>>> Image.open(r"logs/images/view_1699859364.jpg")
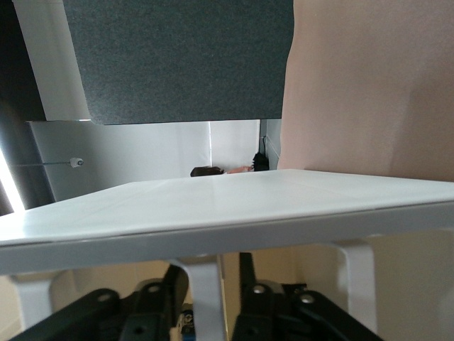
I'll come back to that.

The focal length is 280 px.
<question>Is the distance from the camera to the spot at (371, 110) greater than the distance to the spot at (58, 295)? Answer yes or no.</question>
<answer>yes</answer>
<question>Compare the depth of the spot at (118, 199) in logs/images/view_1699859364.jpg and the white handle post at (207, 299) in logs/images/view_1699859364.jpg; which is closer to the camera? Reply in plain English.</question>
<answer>The white handle post at (207, 299) in logs/images/view_1699859364.jpg, by the look of it.</answer>
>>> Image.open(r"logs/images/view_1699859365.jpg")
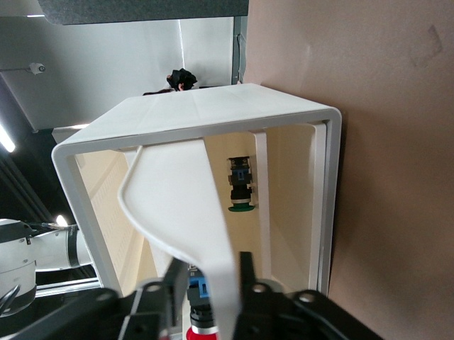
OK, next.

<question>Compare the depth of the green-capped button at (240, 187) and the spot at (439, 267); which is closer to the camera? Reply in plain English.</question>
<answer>Pretty sure it's the spot at (439, 267).</answer>
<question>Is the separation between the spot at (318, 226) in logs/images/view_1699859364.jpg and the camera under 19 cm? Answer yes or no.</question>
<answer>yes</answer>
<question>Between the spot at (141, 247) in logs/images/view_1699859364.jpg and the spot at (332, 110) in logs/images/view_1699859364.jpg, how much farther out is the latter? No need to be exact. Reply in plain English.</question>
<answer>It's 24 cm farther away.</answer>
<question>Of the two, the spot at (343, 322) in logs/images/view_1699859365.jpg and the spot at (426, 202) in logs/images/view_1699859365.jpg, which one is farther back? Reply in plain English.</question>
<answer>The more distant is the spot at (426, 202) in logs/images/view_1699859365.jpg.</answer>
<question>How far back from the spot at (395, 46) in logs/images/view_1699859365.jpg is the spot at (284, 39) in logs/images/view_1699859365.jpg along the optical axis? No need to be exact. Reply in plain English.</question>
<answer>My estimate is 22 cm.</answer>
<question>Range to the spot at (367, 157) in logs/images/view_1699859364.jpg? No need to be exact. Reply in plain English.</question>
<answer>I'd say 27 cm.</answer>
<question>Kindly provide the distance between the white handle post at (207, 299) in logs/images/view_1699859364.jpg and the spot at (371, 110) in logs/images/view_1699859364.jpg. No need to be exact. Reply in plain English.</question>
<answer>Roughly 24 cm.</answer>
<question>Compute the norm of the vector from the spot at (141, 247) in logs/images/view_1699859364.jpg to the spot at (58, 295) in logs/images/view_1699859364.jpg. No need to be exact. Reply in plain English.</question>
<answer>Close to 4 cm.</answer>
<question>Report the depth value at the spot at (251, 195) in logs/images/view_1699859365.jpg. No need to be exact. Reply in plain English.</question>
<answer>It's roughly 41 cm from the lens.</answer>
